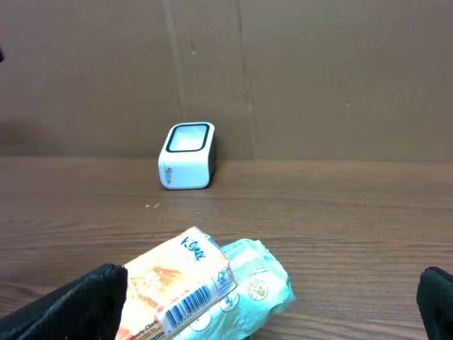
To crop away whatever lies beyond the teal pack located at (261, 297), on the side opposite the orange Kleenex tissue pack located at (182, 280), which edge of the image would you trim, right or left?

right

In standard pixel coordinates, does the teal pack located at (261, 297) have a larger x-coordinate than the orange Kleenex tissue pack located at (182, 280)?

yes

